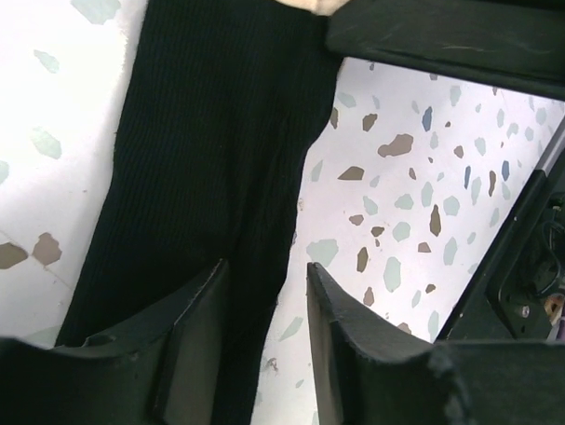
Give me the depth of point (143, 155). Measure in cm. The depth is 13.3 cm.
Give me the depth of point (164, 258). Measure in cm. The depth is 14.0 cm.
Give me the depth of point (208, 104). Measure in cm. The depth is 14.5 cm.
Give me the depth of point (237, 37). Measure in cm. The depth is 14.3 cm.
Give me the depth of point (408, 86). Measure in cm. The depth is 21.3 cm.
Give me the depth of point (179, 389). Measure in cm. The depth is 7.8 cm.
